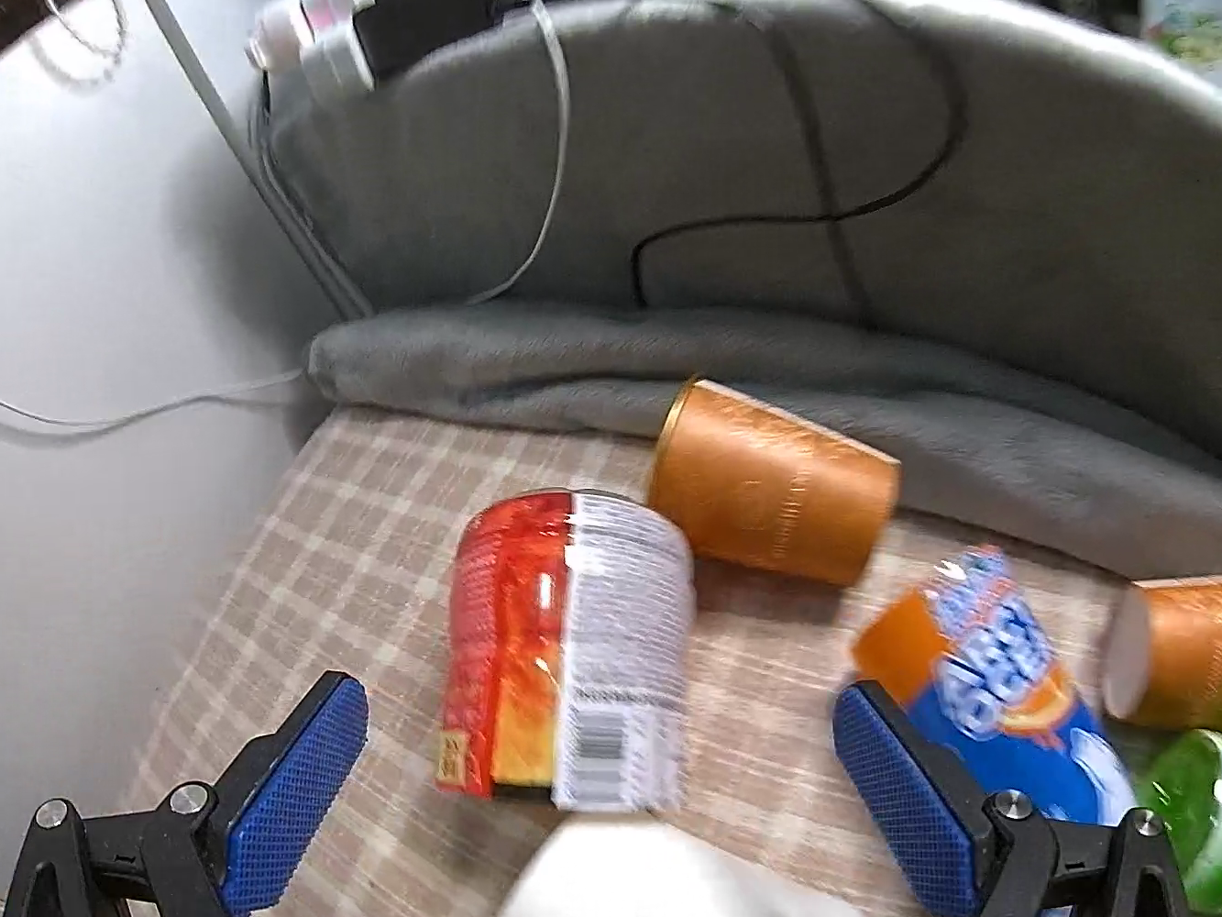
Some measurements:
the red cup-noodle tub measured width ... 72 mm
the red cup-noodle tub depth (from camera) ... 151 mm
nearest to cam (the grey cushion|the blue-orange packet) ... The blue-orange packet
